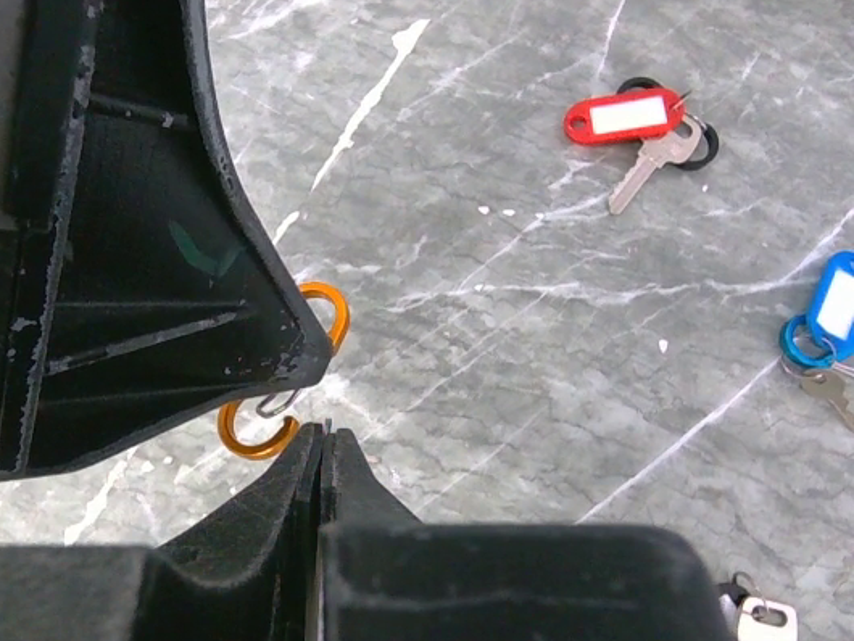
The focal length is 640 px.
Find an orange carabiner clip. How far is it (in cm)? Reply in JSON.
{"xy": [340, 332], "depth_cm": 16.6}
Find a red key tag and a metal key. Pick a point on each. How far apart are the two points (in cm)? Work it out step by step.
Red key tag: at (648, 111), depth ≈ 26.9 cm
Metal key: at (663, 150), depth ≈ 27.0 cm
Offset in the image plane ≈ 1.8 cm
Depth offset = 27.0 − 26.9 = 0.1 cm
Straight-line distance = √(offset in the image plane² + depth offset²) = √(1.8² + 0.1²) = 1.8 cm
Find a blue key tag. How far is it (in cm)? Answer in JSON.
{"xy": [827, 313], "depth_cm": 25.1}
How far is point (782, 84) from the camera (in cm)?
28.5
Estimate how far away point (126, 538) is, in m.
0.246
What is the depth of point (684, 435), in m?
0.252
